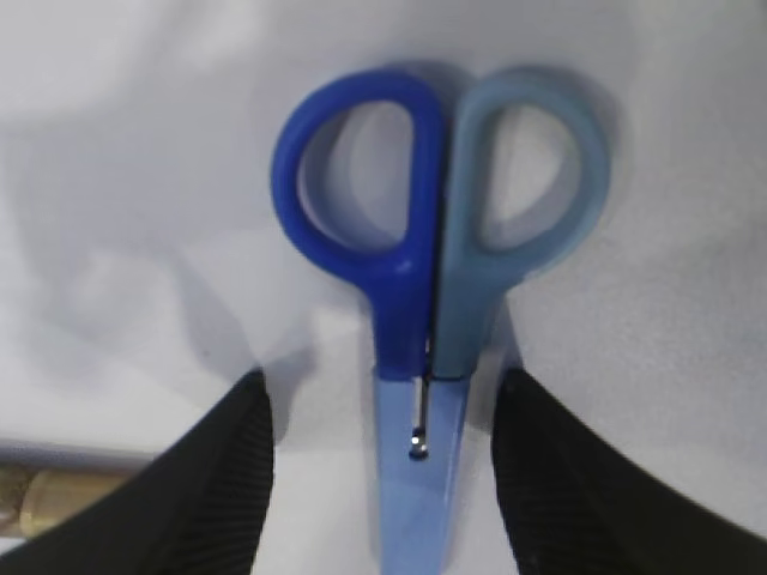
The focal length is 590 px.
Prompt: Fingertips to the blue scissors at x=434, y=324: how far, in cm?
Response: 2.4 cm

